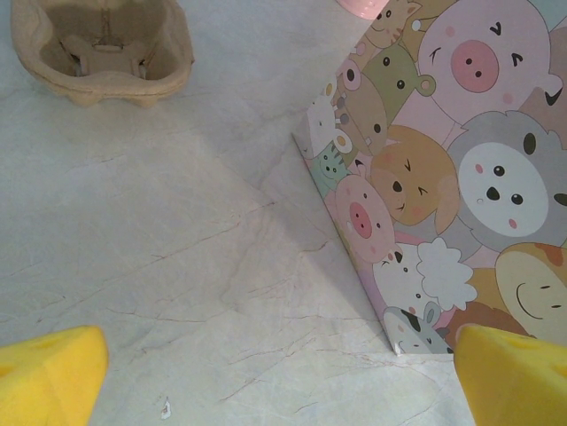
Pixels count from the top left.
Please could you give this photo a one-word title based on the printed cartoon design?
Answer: Animals
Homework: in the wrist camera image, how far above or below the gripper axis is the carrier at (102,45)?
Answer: 72 millimeters up
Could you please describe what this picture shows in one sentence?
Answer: A brown molded pulp tray and an item printed with cartoon animals rest on a pale marbled surface, with two yellow gripper fingers at the lower edges.
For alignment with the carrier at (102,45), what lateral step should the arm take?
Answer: 135 millimeters to the left
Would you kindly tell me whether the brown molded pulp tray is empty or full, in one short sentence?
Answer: The visible part of the tray is empty.
